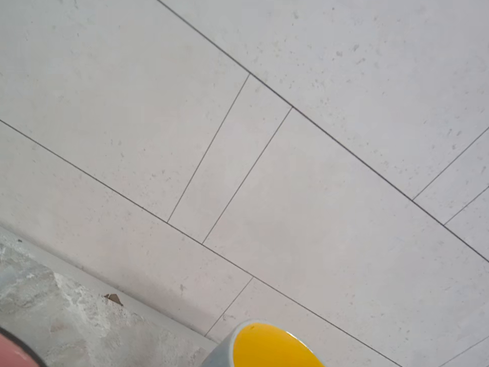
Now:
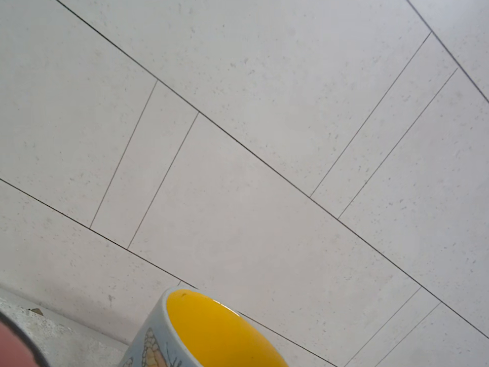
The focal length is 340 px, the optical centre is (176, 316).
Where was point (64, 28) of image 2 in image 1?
[156, 24]
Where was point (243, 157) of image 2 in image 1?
[337, 156]
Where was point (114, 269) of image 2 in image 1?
[187, 261]
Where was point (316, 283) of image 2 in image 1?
[404, 290]
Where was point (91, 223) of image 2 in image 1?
[169, 217]
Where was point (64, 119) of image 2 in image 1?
[150, 117]
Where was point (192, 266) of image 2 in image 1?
[266, 264]
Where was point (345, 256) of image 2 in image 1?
[445, 265]
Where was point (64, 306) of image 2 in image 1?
[139, 291]
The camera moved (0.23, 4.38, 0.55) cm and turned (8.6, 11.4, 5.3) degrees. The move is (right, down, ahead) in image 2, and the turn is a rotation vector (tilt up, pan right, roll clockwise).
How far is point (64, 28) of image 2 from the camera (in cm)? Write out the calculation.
Same point in image 1: (156, 24)
Lens distortion: small, but non-square pixels can throw off triangulation
Depth: about 23.1 cm
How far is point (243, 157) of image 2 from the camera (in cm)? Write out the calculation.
Same point in image 1: (337, 156)
Lens distortion: small, but non-square pixels can throw off triangulation
Depth: about 28.5 cm
